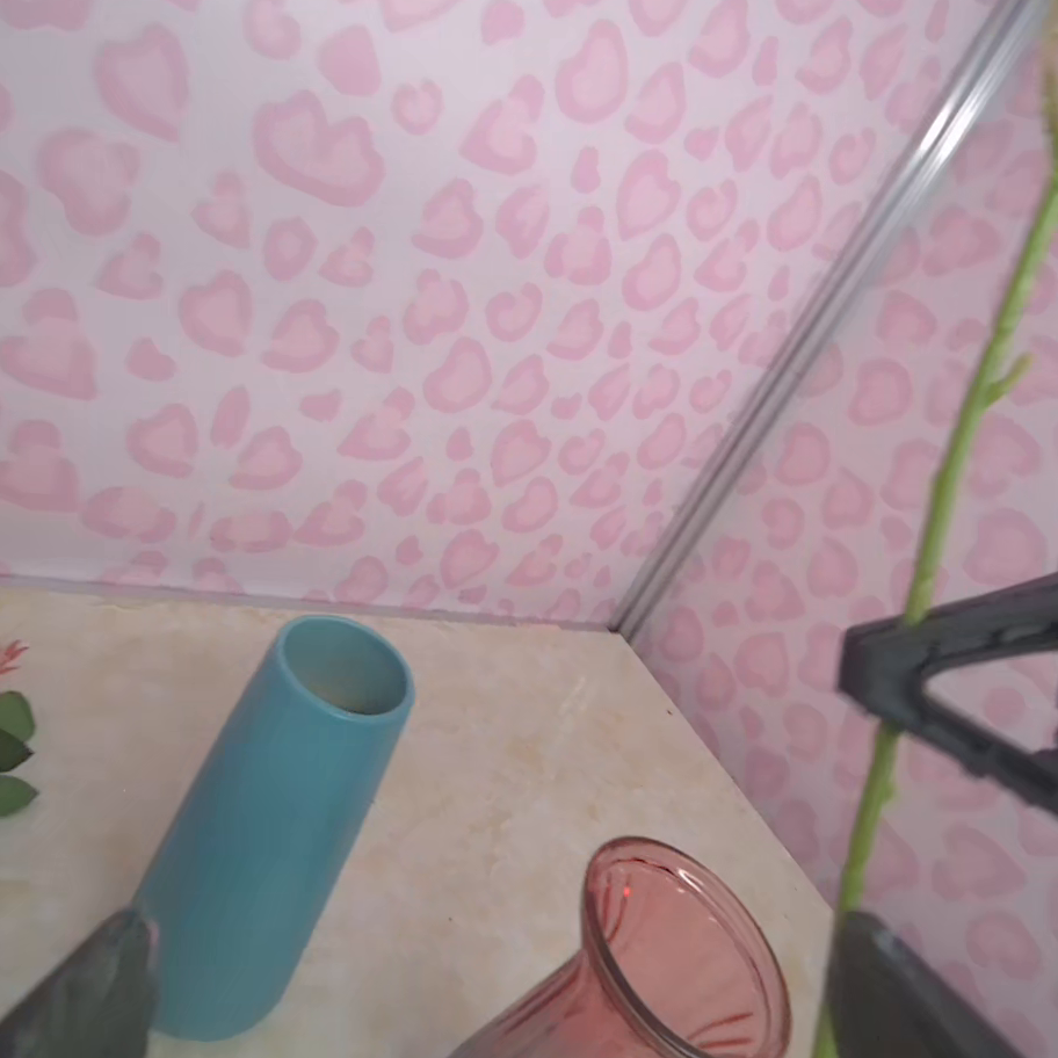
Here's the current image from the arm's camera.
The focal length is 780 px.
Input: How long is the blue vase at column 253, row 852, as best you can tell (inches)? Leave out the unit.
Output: 8.7
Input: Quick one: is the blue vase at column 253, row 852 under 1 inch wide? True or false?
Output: false
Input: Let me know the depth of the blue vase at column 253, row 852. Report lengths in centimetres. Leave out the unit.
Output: 36.0
